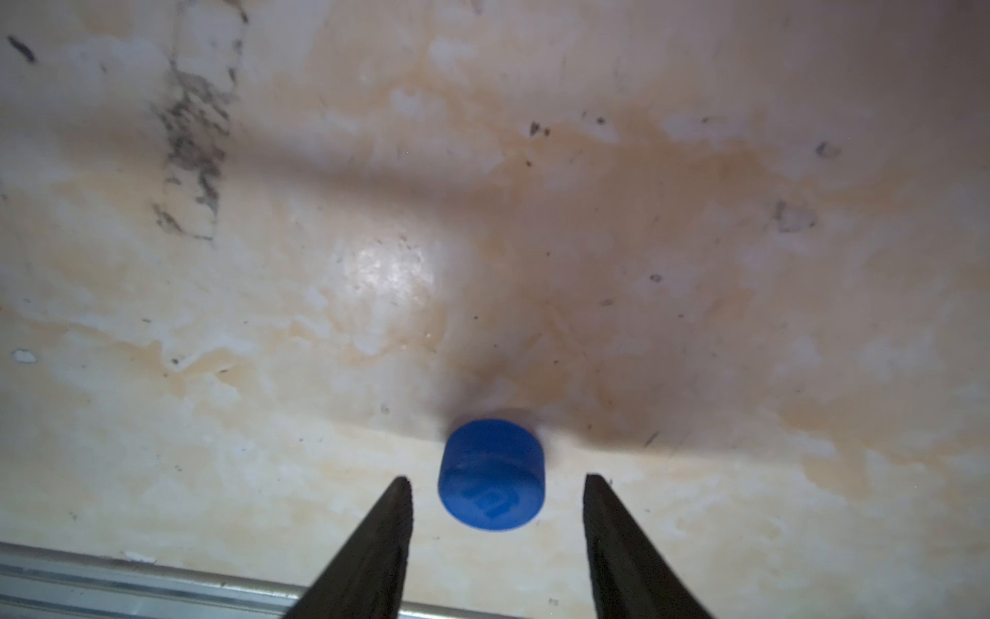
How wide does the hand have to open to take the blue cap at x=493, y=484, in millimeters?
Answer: 30 millimeters
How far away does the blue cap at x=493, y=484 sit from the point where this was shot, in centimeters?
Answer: 9.7 centimeters
